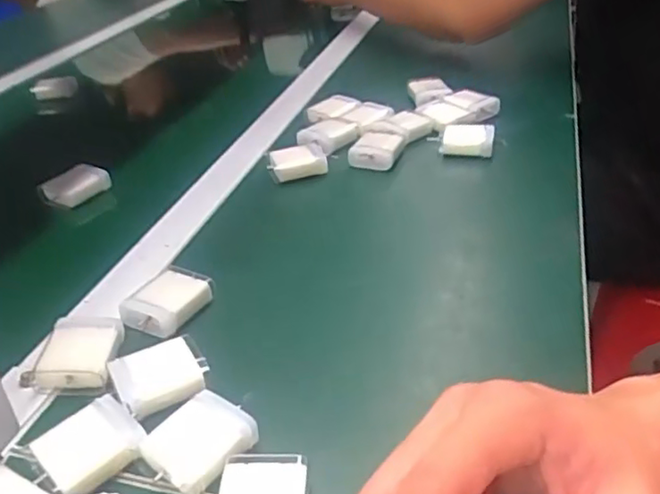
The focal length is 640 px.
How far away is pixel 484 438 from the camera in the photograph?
0.676 feet

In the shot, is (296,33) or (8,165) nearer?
(8,165)

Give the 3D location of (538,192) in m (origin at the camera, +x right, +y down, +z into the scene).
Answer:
(0.185, -0.048, 0.569)

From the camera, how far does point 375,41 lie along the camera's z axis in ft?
2.963

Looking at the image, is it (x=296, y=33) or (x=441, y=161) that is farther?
(x=296, y=33)

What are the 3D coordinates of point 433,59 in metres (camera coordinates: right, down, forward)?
(0.152, -0.276, 0.942)

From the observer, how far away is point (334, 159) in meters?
0.599

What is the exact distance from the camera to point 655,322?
0.957 metres

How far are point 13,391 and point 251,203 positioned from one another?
25.2 centimetres

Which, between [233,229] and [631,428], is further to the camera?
[233,229]

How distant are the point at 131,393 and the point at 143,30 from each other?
1395 millimetres

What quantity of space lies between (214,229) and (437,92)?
30.9cm

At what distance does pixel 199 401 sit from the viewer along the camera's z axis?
0.340 meters

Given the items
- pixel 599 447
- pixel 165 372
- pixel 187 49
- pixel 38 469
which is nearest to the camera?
pixel 599 447

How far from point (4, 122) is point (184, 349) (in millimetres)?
677

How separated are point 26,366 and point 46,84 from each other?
582 mm

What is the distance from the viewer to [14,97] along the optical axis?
2.817 ft

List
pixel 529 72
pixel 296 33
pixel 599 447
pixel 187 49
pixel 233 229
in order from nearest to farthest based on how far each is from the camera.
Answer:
1. pixel 599 447
2. pixel 233 229
3. pixel 529 72
4. pixel 187 49
5. pixel 296 33

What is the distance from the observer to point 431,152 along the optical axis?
2.009ft

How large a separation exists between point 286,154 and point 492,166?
0.192m

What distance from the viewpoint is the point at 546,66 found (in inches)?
29.64

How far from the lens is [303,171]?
583 millimetres

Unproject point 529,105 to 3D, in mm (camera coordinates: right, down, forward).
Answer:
(210, -149, 677)
